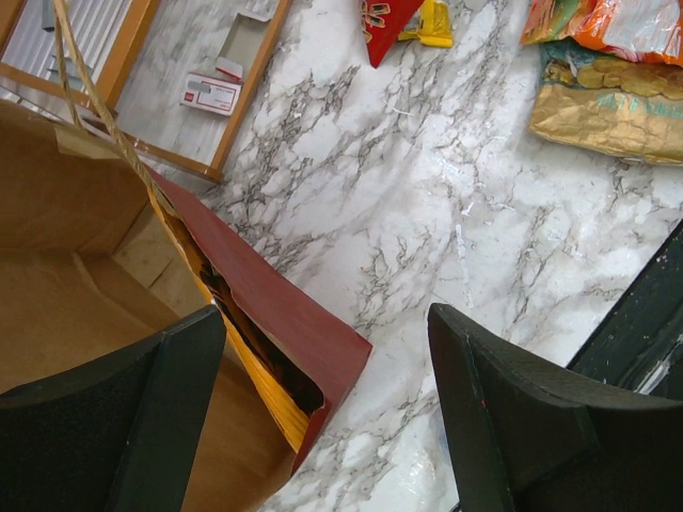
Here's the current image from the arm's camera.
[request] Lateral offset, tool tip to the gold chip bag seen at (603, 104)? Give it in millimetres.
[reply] 264 to the right
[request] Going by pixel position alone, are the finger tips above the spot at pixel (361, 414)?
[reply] yes
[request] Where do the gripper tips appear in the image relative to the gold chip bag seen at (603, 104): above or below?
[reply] below
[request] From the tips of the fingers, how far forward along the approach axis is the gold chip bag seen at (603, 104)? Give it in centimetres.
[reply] 29.7
